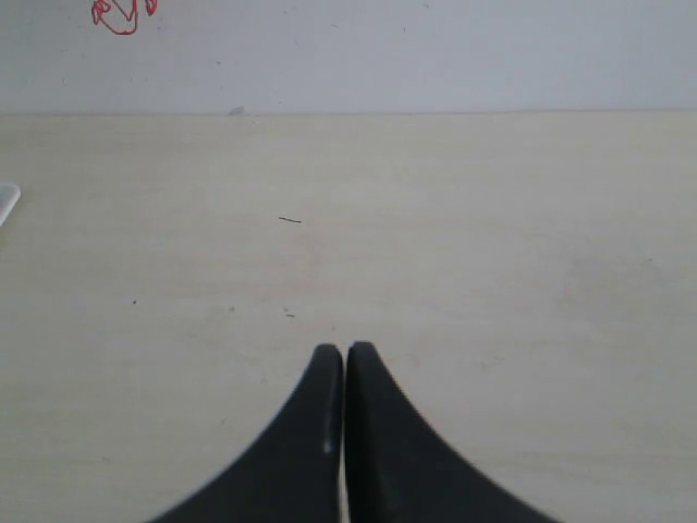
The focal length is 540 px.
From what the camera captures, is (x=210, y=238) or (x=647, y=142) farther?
(x=647, y=142)

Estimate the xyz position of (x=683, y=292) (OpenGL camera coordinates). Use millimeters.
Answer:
(233, -37, -376)

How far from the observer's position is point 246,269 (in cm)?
41.8

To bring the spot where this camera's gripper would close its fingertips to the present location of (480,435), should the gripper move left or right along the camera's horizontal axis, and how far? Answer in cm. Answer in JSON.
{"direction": "right", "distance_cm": 7.3}

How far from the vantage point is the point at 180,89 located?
0.64 meters

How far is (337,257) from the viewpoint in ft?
1.40

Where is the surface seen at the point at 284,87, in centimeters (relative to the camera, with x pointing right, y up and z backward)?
(-7.3, 17.9, -63.5)

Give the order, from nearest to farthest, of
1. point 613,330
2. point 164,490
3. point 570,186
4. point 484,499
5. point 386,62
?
point 484,499, point 164,490, point 613,330, point 570,186, point 386,62

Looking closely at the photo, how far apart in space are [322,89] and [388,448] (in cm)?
59.3

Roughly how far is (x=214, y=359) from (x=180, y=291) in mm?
77

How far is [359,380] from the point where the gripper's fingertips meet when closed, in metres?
0.02

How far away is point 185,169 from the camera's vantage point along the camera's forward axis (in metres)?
0.55

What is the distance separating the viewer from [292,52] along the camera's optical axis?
2.008 feet

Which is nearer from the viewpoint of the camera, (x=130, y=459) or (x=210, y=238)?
(x=130, y=459)

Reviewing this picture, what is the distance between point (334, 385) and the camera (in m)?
0.10

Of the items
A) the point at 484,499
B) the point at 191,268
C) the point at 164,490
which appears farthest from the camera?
the point at 191,268

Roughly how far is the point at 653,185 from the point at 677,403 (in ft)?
0.81

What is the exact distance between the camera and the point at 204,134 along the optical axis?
0.61 metres

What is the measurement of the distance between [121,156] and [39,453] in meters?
0.36

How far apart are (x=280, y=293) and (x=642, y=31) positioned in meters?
0.48

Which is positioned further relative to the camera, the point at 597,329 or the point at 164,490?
the point at 597,329

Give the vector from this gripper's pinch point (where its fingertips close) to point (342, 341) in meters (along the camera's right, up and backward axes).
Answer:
(-0.002, -0.032, -0.214)

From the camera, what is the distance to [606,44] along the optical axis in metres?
0.58

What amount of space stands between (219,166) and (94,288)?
0.624 feet

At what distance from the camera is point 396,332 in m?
0.36

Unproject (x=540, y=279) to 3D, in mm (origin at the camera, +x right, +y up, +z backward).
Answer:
(141, -29, -394)

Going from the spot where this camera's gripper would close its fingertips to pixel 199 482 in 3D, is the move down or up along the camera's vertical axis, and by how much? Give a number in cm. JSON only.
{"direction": "down", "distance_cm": 8.9}
